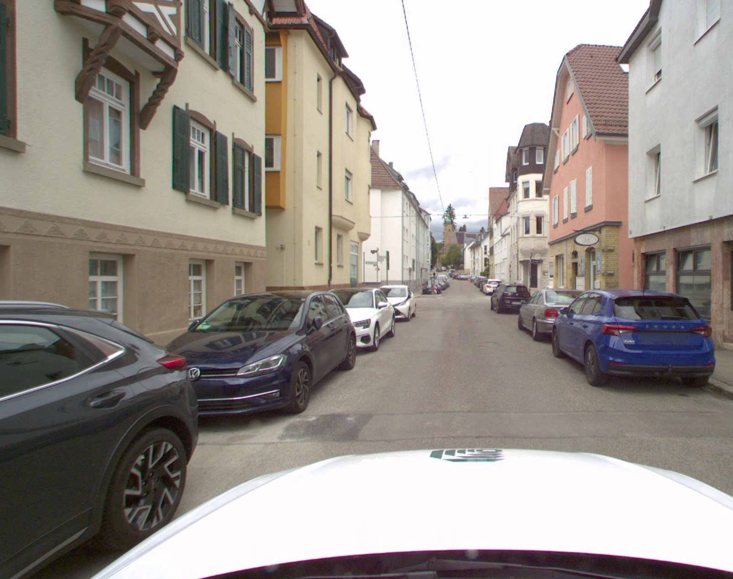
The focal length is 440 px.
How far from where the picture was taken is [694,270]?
30.9ft

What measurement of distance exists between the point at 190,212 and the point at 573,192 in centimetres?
1717

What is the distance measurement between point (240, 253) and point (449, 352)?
6.08 meters

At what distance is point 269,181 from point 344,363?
10032 millimetres

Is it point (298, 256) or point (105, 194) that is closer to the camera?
point (105, 194)

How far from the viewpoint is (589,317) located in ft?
21.3

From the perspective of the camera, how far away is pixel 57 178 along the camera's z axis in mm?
7262

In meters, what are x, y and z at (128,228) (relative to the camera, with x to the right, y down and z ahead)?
(-3.91, -1.04, 8.56)

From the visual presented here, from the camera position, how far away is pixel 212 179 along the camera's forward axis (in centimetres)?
1113

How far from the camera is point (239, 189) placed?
12227 millimetres

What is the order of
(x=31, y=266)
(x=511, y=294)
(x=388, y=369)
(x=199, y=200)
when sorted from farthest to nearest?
(x=511, y=294) > (x=199, y=200) > (x=388, y=369) > (x=31, y=266)

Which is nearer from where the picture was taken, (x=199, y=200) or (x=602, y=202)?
(x=199, y=200)

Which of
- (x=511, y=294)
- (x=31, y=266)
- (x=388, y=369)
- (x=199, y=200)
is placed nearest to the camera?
(x=31, y=266)

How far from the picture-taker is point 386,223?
41.9 metres

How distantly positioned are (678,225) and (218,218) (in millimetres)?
11307

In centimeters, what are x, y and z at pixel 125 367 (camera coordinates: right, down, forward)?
(-137, 45, 298)

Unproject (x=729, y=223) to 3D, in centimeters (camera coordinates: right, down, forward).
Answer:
(760, -137, 790)

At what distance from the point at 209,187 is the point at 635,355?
31.7ft

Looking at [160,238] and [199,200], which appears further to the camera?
[199,200]

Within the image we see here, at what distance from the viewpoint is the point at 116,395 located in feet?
9.55

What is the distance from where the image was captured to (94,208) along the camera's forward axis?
7.89 metres

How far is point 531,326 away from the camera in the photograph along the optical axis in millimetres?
11820

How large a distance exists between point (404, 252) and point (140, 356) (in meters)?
40.6
